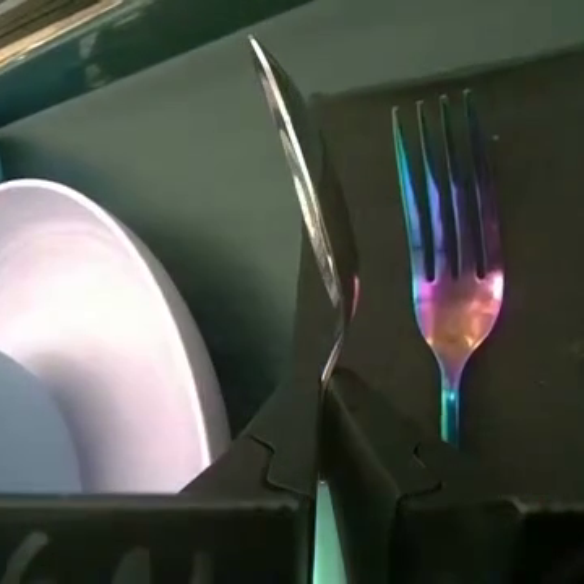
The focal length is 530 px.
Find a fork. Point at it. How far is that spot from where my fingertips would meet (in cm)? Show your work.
Where the fingertips would meet: pixel (318, 385), depth ~ 10.9 cm
Fork: pixel (455, 258), depth ~ 15.0 cm
Ahead = object depth - fingertip depth = 15.0 - 10.9 = 4.1 cm
Right of the fingertips ~ 4.3 cm
Down from the fingertips ~ -2.9 cm
Total distance = sqrt(ahead**2 + right**2 + down**2) = sqrt(4.1**2 + 4.3**2 + (-2.9)**2) = 6.6 cm
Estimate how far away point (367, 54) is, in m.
0.175
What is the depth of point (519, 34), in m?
0.147
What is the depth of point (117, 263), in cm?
21.3
